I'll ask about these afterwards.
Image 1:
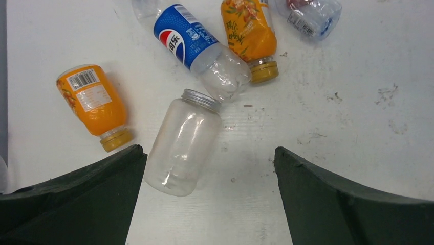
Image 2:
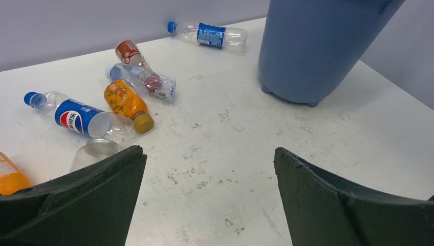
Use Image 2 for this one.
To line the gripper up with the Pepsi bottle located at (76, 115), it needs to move 250mm to the left.
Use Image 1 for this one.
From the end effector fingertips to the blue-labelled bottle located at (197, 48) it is 168mm.
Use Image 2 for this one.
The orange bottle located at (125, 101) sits 347mm from the gripper's fingertips.
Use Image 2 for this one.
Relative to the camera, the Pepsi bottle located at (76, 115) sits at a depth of 401mm.
